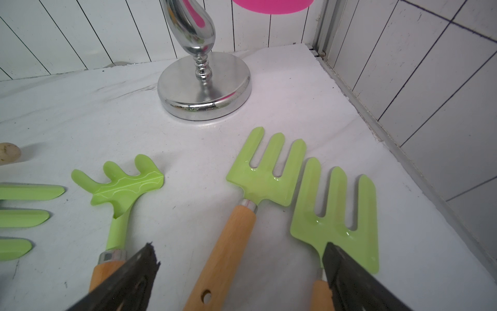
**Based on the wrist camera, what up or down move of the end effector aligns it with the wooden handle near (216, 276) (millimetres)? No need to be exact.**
34 down

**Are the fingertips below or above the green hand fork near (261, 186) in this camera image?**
Below.

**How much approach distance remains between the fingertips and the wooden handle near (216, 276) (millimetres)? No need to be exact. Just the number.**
9

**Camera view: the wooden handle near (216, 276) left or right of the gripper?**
left

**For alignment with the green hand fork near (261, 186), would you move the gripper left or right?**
right

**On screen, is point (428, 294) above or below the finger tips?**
Below.

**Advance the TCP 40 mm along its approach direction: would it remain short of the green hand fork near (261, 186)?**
Yes.

